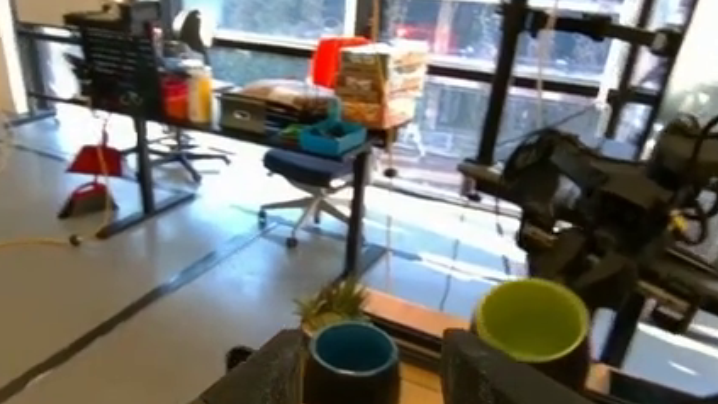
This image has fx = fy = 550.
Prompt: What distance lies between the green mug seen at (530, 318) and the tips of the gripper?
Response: 0.384 m

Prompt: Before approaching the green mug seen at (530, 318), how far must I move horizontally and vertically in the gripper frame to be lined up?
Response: 0.164 m to the right, then 0.150 m down

